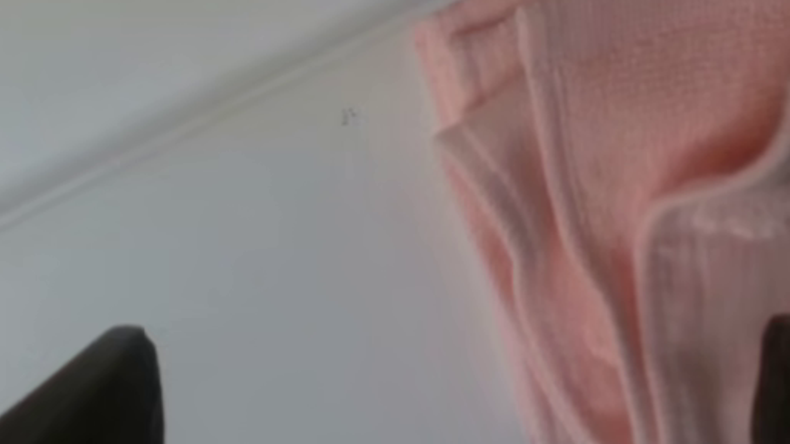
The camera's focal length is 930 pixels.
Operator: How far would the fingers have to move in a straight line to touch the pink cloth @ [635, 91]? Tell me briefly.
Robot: About 112 millimeters straight-line.
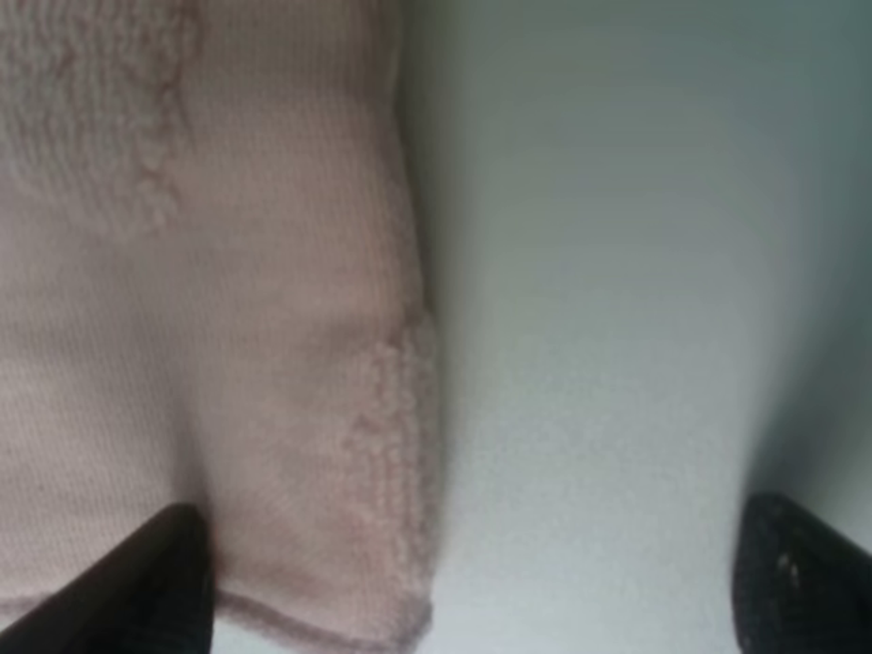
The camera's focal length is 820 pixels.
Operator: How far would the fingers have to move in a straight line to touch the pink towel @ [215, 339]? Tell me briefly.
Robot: About 47 millimeters straight-line.
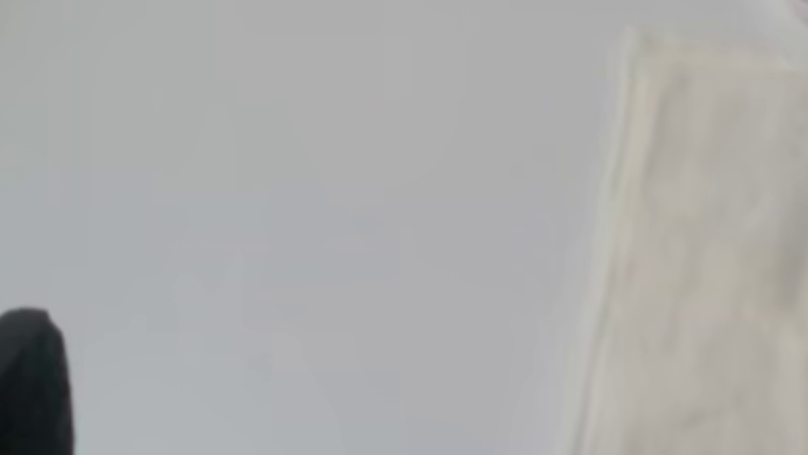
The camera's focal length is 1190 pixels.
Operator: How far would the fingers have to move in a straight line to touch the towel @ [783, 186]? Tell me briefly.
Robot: About 390 millimeters straight-line.
